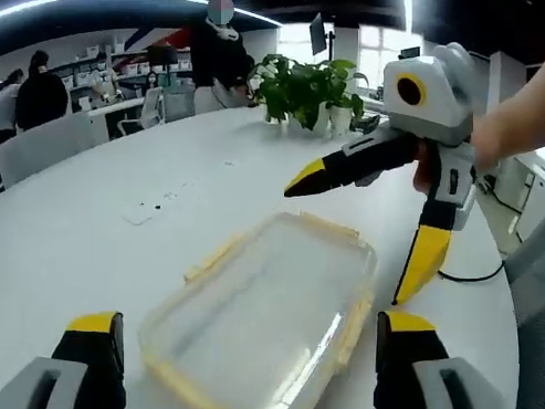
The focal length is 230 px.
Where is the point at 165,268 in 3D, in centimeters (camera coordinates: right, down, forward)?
(-12.1, 7.2, 24.0)

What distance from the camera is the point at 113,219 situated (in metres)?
0.310

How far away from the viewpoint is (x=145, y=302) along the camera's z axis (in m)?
0.196

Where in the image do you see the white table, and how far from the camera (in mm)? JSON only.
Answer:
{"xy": [79, 227], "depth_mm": 284}

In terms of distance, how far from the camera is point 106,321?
2.92 inches

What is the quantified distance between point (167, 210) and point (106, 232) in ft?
0.343

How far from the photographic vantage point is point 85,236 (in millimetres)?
268

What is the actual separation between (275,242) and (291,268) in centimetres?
4.7

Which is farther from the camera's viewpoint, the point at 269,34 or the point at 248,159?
the point at 269,34

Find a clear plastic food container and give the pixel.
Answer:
(265, 329)

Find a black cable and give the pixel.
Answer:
(468, 280)

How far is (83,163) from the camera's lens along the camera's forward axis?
535 millimetres

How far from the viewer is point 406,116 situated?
0.167m

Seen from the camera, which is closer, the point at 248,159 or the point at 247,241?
the point at 247,241

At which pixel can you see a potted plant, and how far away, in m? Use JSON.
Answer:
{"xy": [306, 90], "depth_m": 0.608}

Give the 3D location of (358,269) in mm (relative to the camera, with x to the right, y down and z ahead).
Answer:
(103, 76, 257)

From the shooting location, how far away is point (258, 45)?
539.1 centimetres

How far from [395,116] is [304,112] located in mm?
526

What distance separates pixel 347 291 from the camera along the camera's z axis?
0.229 m

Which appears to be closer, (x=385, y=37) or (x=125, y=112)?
(x=125, y=112)

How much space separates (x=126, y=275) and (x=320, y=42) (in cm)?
236.4
